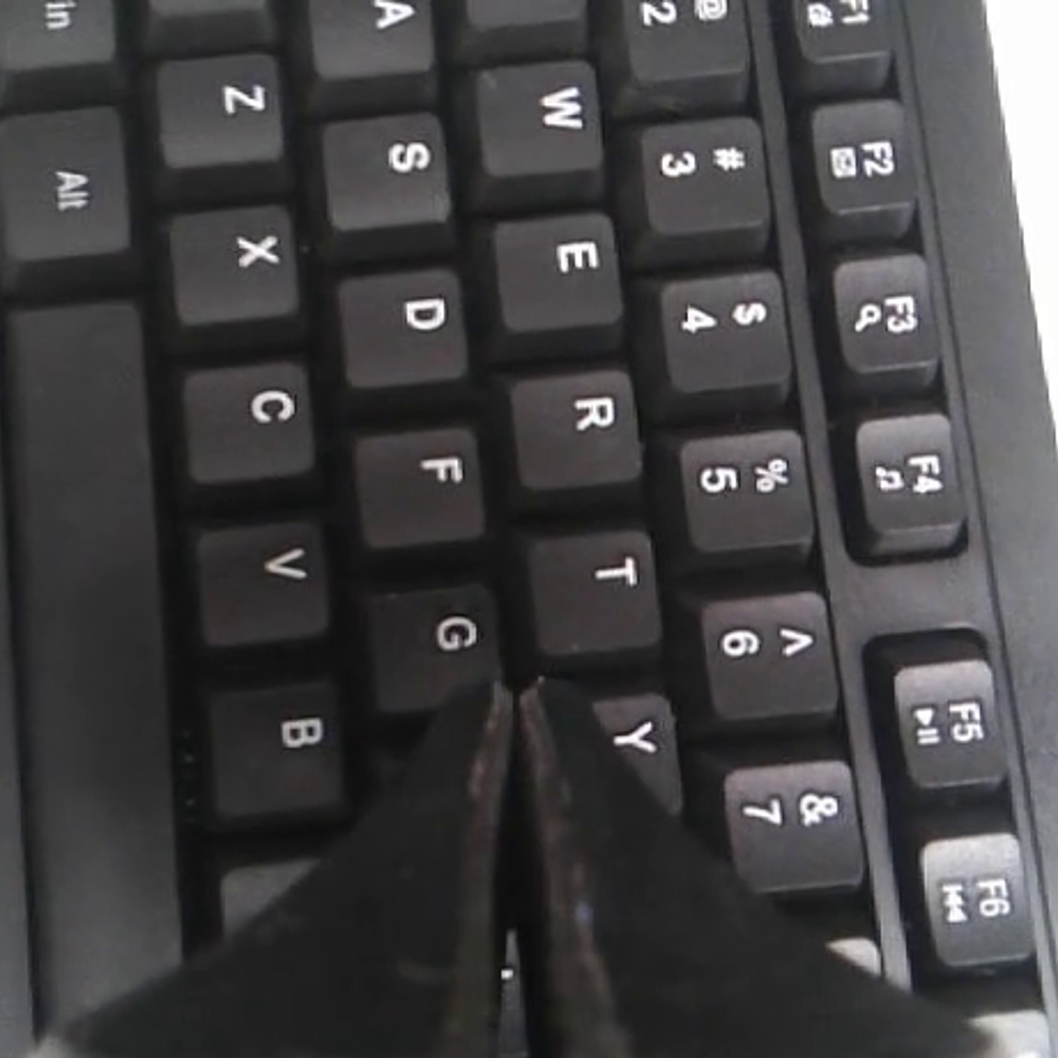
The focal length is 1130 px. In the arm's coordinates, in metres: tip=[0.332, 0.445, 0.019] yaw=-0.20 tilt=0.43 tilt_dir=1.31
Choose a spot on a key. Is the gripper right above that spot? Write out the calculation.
Key: at (58, 166)
Where the gripper would land: (511, 812)
Offset right in the picture ≈ -0.054 m
Offset up in the picture ≈ 0.074 m
Picture right, in the arm's axes = (cos(yaw), sin(yaw)) = (cos(-0.20), sin(-0.20)) = (0.980, -0.199)
Picture up, in the arm's axes = (-sin(yaw), cos(yaw)) = (0.199, 0.980)
Move = offset right * picture right + offset up * picture up = -0.054 * (0.980, -0.199) + 0.074 * (0.199, 0.980) = (-0.038, 0.083) m
Goal = tip + move = (0.332, 0.445) + (-0.038, 0.083) = (0.294, 0.528) m
Distance to move = sqrt((-0.038)^2 + 0.083^2) = 0.091 m
Lined up (within 0.02 m)? 0.091 >= 0.02, so no
